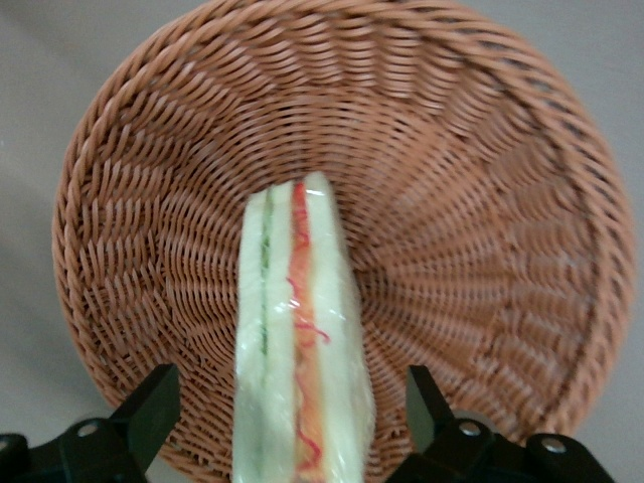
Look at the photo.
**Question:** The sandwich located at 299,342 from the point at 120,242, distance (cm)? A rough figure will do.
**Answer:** 14

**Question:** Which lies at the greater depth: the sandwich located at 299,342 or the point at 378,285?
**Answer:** point at 378,285

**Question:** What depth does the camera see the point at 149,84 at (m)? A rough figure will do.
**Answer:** 0.18

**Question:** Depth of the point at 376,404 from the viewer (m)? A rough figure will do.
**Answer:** 0.25

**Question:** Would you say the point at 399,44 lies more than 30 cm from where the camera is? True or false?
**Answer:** False

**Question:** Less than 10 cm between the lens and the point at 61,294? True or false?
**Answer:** False

